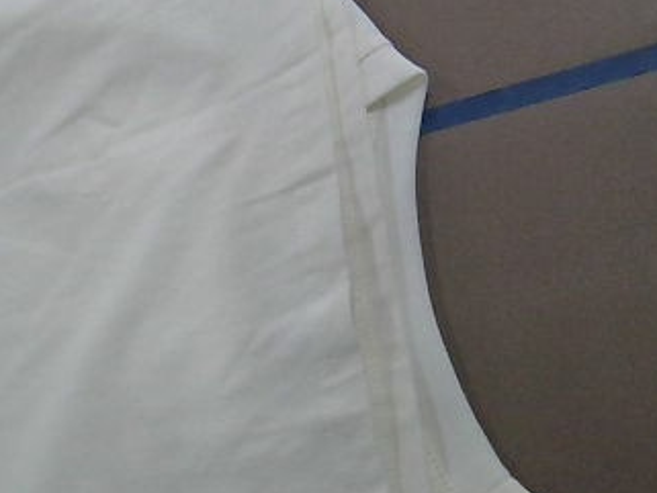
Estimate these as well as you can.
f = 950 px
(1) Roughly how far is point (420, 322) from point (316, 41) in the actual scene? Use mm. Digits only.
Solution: 128
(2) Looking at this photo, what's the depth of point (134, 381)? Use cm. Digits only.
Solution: 36.9
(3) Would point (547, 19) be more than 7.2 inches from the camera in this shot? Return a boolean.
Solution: true
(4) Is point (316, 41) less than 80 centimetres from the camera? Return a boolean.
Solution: true
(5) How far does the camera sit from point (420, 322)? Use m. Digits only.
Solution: 0.341
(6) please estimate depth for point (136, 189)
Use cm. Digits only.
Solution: 40.0
